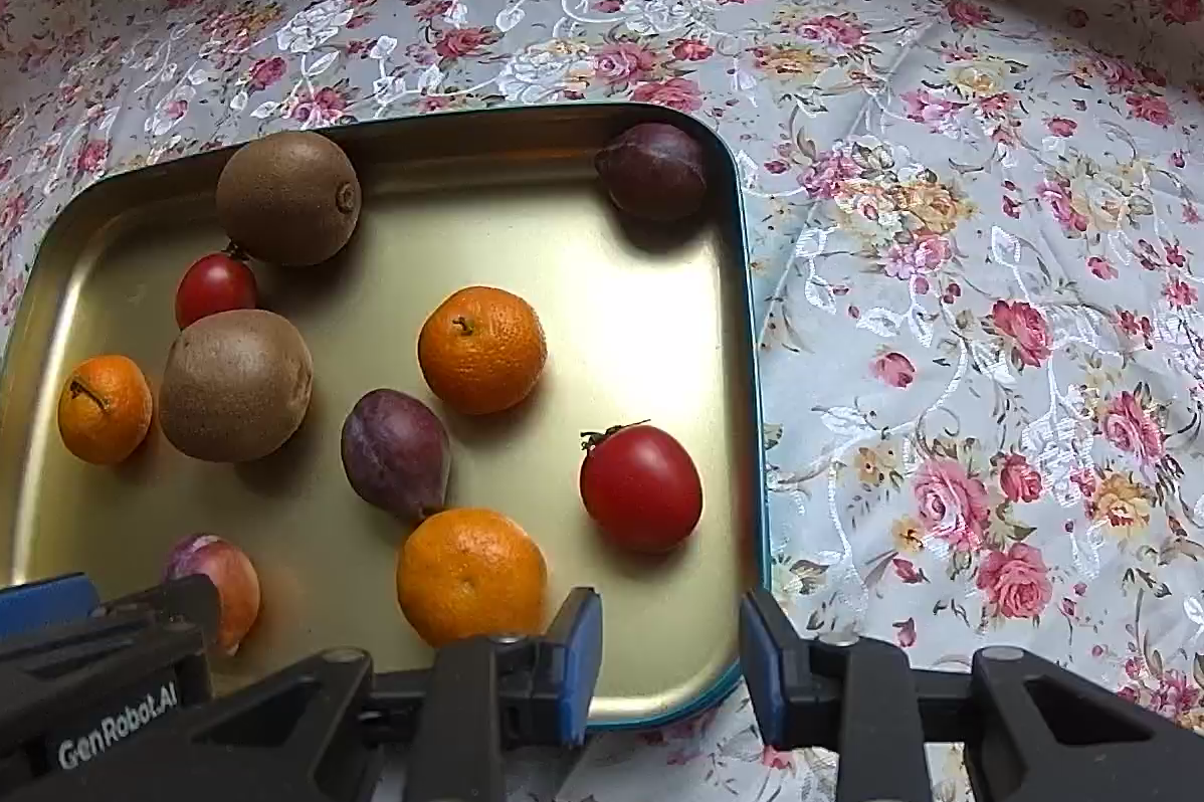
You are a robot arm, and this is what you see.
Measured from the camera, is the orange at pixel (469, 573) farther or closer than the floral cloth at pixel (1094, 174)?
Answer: closer
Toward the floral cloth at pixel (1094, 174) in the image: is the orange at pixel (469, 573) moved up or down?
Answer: up
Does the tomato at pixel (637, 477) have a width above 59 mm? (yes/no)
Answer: no
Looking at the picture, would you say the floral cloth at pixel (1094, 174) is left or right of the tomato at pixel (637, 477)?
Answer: right
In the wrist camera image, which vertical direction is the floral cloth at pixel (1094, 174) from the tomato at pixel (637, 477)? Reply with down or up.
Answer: up
